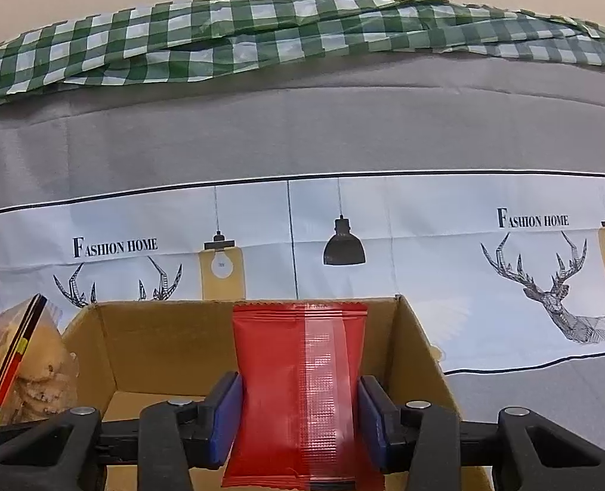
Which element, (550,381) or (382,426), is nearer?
(382,426)

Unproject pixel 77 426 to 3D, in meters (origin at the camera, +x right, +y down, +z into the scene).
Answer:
(-0.047, 0.037, 0.079)

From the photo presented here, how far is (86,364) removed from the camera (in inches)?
13.72

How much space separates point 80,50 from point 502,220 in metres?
0.676

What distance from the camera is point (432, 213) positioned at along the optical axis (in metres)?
0.619

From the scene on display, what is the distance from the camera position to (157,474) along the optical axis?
0.065 meters

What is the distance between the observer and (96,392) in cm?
36.0

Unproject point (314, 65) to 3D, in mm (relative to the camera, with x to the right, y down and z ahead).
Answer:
(16, -256, 594)

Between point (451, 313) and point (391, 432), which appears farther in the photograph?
point (451, 313)

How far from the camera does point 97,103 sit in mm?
574

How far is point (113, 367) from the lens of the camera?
1.290 ft

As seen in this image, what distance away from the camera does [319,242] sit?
0.610m

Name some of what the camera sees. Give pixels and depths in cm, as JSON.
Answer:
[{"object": "red packet", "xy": [299, 393], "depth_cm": 13.2}]

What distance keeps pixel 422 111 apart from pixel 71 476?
25.15 inches

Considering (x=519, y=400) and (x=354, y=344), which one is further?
(x=519, y=400)

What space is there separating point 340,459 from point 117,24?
26.68 inches

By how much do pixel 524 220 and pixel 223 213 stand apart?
44.5 centimetres

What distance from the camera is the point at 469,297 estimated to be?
1.937 ft
